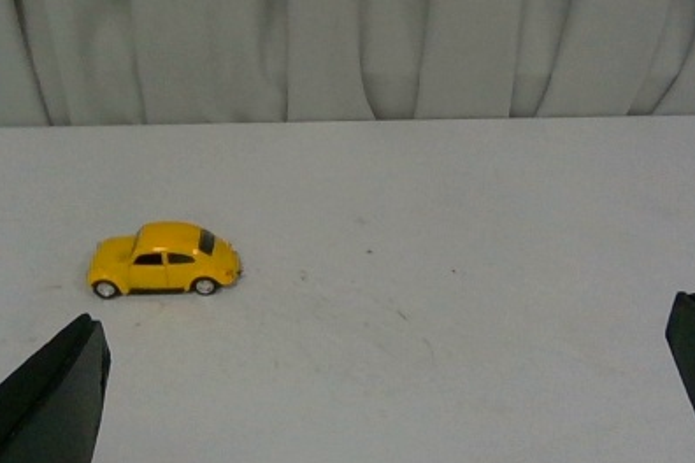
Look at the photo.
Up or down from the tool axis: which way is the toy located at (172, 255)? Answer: down
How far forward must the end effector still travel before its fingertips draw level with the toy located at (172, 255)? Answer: 0.290 m
